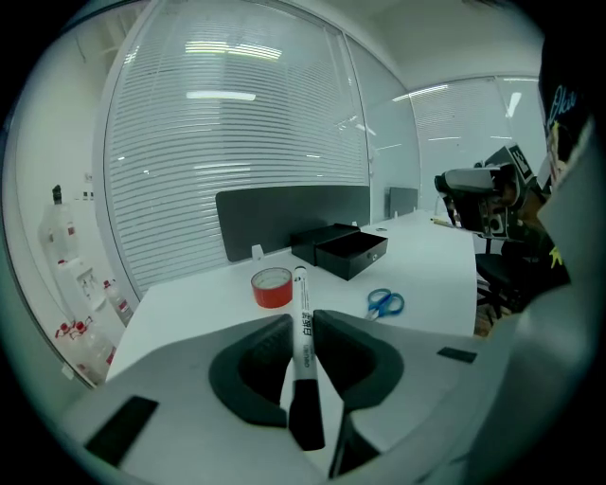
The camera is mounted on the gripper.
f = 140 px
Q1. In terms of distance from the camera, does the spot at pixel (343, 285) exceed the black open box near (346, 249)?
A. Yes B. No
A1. B.

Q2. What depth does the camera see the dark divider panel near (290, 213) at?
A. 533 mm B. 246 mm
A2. A.

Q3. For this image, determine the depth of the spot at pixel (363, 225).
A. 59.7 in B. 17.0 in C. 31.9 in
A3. C.

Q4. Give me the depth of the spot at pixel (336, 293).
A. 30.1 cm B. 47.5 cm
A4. A.

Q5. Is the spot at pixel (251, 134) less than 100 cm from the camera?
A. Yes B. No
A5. A.

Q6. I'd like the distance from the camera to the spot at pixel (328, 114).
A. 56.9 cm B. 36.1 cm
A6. A.

